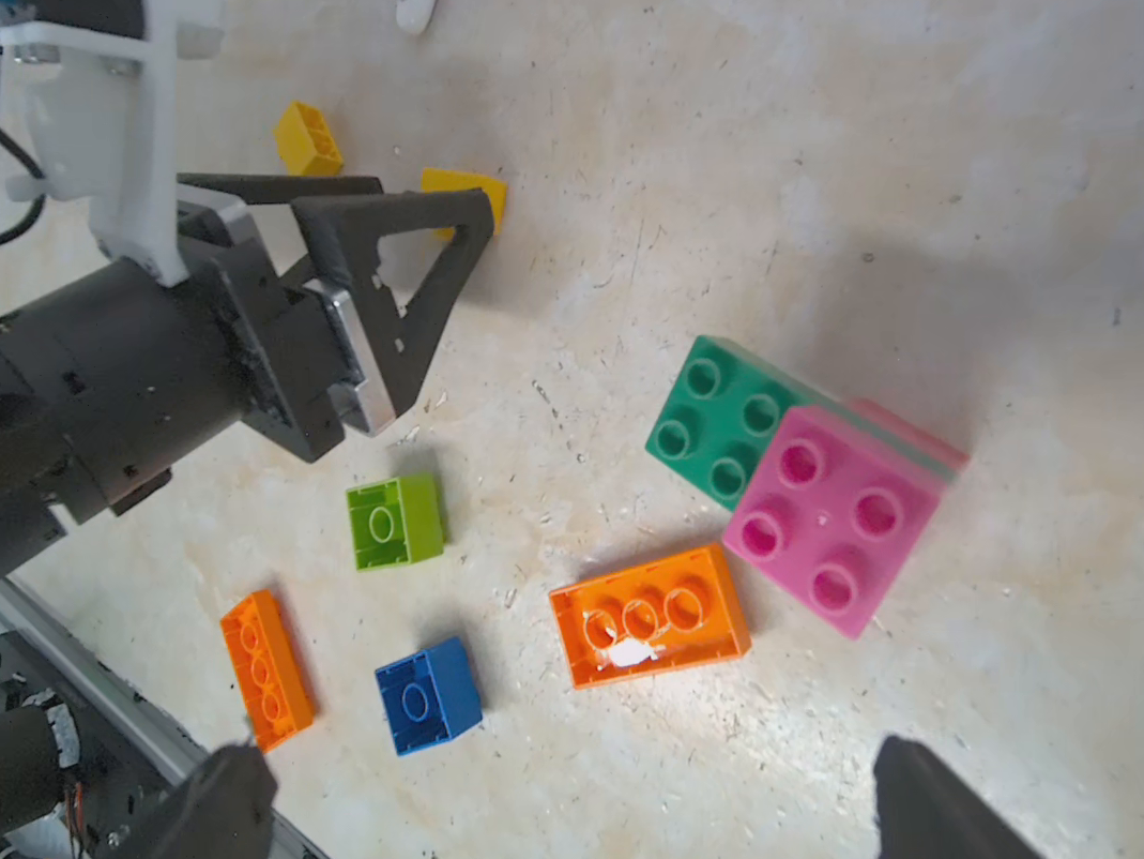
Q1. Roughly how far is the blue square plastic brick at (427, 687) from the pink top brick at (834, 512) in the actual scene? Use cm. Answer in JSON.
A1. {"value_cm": 18.8}

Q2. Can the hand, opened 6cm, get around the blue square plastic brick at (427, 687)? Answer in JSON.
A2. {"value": true}

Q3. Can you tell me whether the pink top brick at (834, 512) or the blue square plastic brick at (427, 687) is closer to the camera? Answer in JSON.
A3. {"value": "pink top brick"}

